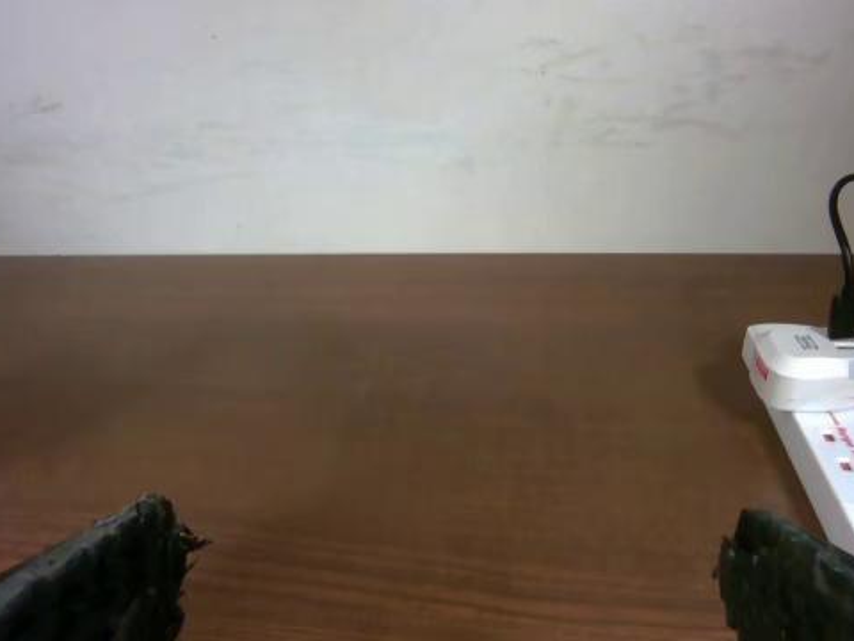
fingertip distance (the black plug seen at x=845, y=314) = 32.9 cm
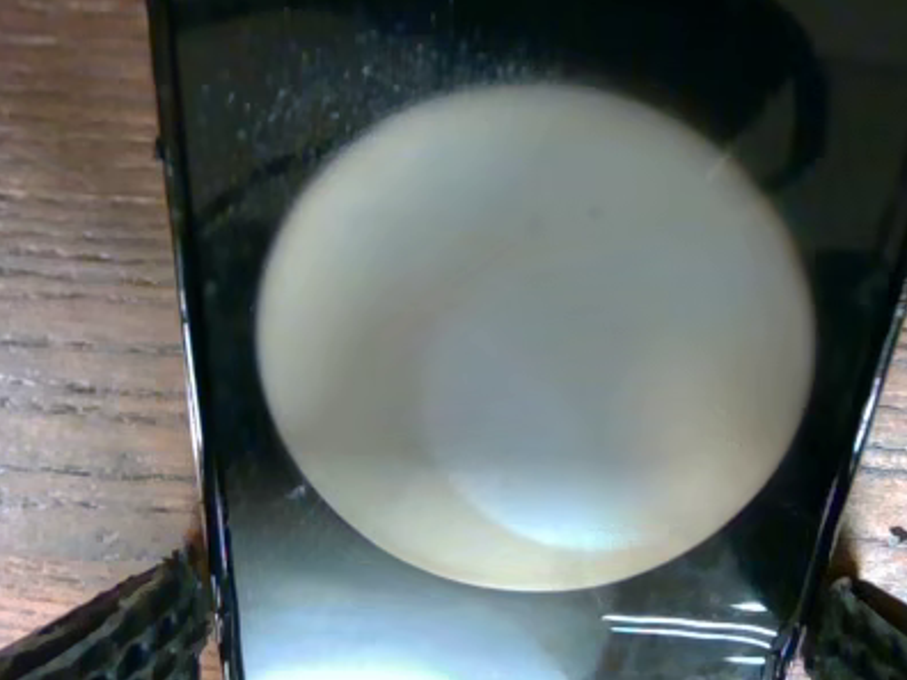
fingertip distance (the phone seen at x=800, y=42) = 7.3 cm
